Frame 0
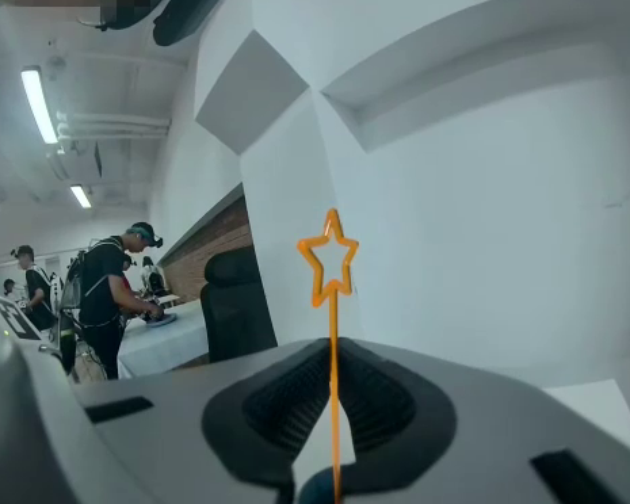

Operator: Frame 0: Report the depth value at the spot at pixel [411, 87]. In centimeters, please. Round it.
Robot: Close to 40 cm.
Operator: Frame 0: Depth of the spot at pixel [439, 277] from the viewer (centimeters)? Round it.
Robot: It's about 46 cm away.
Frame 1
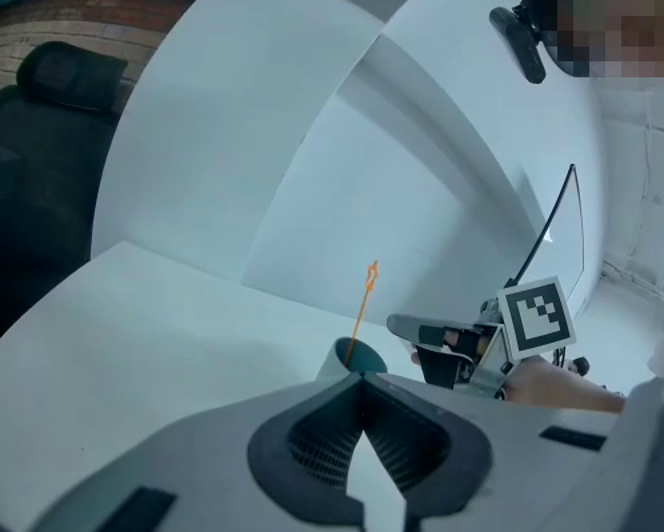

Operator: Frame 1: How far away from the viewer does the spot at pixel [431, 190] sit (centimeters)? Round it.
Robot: I'd say 67 cm.
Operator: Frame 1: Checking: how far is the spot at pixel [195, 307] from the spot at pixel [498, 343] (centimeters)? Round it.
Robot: It's about 44 cm.
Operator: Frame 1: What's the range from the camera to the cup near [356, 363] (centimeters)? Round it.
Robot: It's about 26 cm away.
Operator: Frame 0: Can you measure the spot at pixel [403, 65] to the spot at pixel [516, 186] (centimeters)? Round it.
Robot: They're about 38 cm apart.
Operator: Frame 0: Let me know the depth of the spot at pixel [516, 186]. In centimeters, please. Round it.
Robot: 30 cm from the camera.
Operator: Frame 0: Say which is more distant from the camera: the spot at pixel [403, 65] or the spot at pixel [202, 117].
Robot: Looks like the spot at pixel [202, 117].
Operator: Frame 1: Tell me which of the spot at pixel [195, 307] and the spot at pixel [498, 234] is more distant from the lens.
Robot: The spot at pixel [498, 234] lies farther out.
